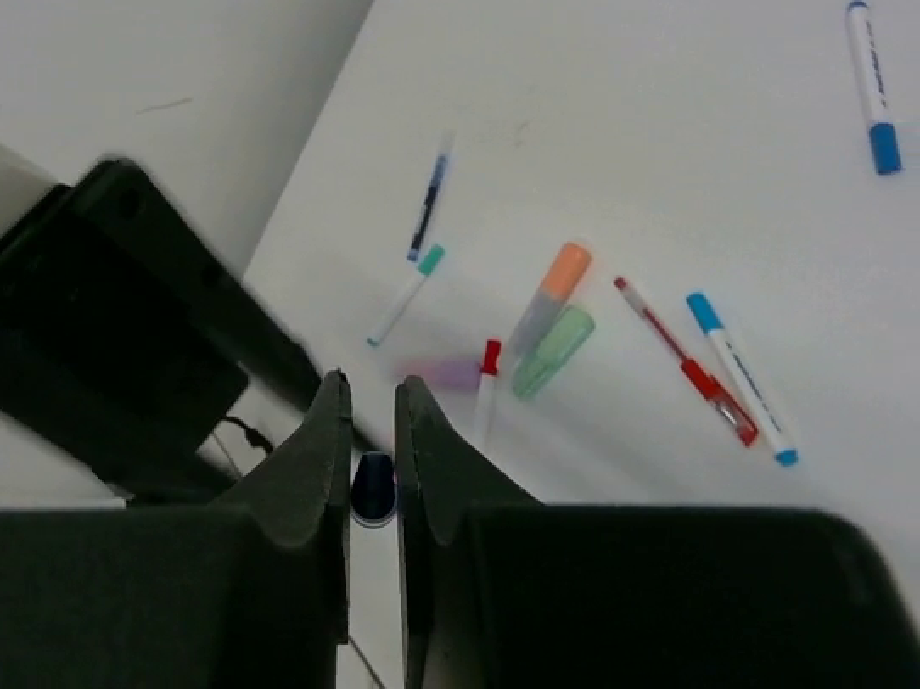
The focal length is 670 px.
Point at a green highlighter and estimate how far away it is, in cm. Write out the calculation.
Pixel: (574, 324)
Edges: (517, 394), (585, 312)
Size in the image = √((585 - 517)² + (394 - 312)²) = 107 px
Actual size ≈ 8.5 cm
Distance = focal length × actual size / size in the image = 670 × 8.5 / 107 = 53.2 cm
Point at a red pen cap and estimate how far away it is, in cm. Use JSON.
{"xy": [491, 345], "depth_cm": 56.6}
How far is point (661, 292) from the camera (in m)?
0.48
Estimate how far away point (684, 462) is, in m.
0.43
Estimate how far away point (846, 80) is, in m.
0.43
